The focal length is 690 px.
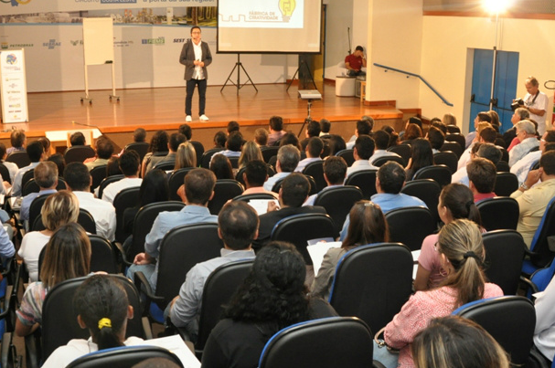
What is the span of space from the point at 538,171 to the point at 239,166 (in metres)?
2.69

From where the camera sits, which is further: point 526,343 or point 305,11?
point 305,11

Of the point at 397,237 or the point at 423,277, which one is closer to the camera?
the point at 423,277

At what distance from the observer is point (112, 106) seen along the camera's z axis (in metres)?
13.0

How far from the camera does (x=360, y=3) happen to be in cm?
1524

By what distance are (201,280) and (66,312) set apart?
65cm

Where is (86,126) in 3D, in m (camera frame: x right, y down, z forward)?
(-3.00, -0.90, 10.75)

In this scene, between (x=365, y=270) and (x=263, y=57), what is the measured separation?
13.4 meters

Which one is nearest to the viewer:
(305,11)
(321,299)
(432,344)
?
(432,344)

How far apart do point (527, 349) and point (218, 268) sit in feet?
4.36

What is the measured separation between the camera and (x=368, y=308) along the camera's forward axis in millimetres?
3332

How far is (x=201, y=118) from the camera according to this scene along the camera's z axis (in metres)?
11.4

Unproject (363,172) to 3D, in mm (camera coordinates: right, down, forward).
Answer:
(706, -97, 5671)

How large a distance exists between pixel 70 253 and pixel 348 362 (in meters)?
1.33

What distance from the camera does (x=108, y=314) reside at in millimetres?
2302

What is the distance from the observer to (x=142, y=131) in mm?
8057

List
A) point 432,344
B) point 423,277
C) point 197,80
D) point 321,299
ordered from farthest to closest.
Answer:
point 197,80 > point 423,277 > point 321,299 > point 432,344

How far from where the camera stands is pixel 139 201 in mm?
5205

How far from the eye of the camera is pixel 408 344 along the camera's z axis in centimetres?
274

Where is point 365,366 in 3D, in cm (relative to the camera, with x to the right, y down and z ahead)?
(31, 65, 242)

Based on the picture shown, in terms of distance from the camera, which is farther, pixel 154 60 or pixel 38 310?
pixel 154 60

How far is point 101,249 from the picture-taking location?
3581mm

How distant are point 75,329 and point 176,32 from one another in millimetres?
13532
